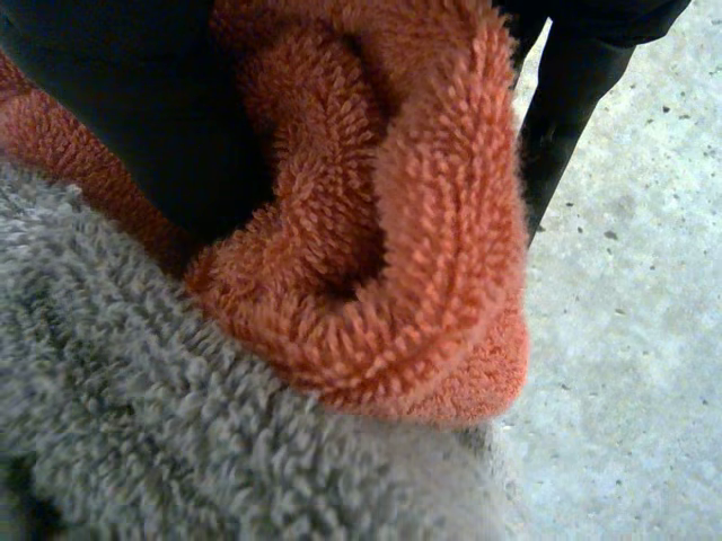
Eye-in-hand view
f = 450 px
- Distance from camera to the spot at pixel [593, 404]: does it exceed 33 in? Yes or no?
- no
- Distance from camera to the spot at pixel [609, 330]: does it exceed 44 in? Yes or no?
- no
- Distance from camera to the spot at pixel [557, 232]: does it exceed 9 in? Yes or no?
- yes
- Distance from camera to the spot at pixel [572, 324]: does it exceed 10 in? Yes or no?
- yes
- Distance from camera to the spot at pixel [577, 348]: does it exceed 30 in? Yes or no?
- no
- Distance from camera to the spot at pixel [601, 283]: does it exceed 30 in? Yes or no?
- no
